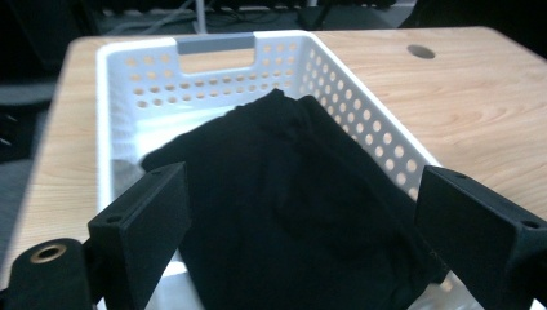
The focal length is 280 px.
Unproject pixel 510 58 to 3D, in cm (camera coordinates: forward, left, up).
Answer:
(51.3, -44.1, 17.8)

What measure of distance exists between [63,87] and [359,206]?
0.352 metres

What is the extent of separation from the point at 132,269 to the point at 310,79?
0.284m

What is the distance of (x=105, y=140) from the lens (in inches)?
7.12

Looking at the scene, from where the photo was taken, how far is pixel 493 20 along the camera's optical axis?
1.192 metres

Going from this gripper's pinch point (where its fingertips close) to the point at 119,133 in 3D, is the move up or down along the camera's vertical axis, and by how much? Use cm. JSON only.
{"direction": "up", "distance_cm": 2.3}

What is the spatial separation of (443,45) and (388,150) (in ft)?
1.377

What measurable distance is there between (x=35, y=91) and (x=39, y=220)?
1387 mm

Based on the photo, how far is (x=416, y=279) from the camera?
17.3cm

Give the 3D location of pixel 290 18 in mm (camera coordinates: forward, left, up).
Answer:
(2038, -138, 995)

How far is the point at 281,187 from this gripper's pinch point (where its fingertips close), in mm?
109

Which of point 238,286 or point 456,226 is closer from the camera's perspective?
point 456,226

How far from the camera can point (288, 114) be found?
26.3 centimetres

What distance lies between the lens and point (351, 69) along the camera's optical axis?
42.3 centimetres

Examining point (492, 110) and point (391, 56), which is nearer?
point (492, 110)

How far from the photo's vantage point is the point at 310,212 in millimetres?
203

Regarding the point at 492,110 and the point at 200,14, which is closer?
the point at 492,110

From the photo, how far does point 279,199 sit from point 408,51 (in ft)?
1.370

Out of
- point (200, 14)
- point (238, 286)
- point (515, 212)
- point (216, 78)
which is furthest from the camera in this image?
point (200, 14)

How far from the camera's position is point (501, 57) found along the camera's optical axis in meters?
0.512

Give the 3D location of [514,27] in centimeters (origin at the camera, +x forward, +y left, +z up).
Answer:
(112.6, -98.2, 51.4)

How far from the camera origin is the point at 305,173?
224 millimetres

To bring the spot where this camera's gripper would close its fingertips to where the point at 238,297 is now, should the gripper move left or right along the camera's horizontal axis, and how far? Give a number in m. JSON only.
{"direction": "left", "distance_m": 0.032}

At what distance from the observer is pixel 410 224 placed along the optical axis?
187mm

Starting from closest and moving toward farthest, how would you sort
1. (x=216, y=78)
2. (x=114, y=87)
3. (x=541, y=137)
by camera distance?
(x=114, y=87), (x=216, y=78), (x=541, y=137)

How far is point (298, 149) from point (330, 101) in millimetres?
75

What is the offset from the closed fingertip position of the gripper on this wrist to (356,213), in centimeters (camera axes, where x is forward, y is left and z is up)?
(8.0, -4.8, -3.4)
